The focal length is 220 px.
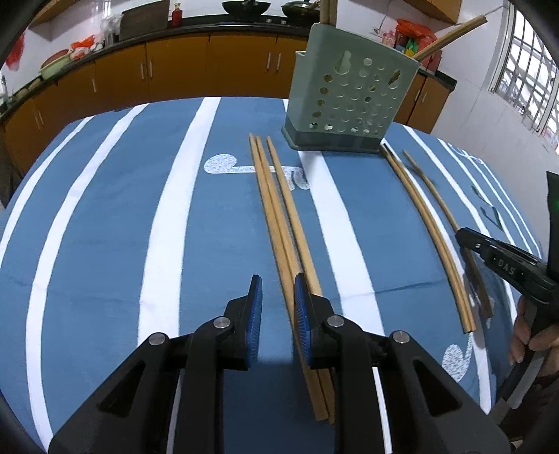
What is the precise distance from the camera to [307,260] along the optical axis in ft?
0.468

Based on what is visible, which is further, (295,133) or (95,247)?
(295,133)

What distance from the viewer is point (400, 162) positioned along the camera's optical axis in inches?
10.30

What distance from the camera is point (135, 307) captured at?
108mm

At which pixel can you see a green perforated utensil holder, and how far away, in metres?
(349,94), 0.182 metres

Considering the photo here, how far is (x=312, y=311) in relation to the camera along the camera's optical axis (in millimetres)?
88

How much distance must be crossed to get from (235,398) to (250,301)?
6.1 cm

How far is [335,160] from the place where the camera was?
230 millimetres

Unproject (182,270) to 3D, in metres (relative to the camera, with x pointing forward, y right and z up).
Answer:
(0.129, -0.063, -0.029)

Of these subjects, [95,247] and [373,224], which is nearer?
[95,247]

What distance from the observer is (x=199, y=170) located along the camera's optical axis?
0.188 meters

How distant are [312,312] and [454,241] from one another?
20.9 cm

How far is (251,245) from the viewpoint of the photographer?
5.87 inches

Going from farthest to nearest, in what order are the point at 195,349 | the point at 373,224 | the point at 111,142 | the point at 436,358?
1. the point at 111,142
2. the point at 373,224
3. the point at 436,358
4. the point at 195,349

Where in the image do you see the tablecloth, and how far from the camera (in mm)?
(140, 210), 152 mm

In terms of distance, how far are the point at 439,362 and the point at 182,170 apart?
27.8 cm

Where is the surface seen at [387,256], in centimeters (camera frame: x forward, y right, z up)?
(16.0, 8.9, -2.4)

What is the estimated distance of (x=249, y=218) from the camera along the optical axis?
6.42 inches
